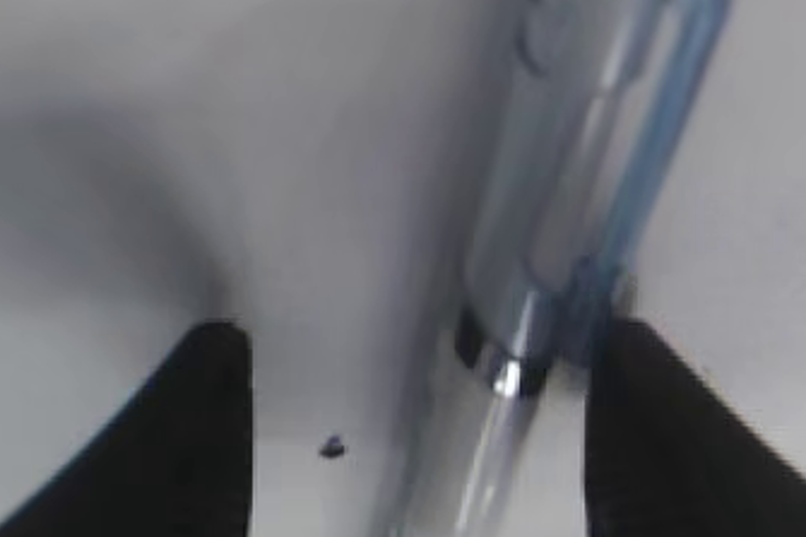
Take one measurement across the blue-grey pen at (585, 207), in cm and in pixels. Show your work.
Real size ≈ 1.5 cm
Endpoints: (488, 183), (644, 223)
Size in pixels = √((644 − 488)² + (223 − 183)²) = 161 px
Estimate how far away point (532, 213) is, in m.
0.11
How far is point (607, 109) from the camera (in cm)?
10.3
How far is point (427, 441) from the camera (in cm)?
12.7
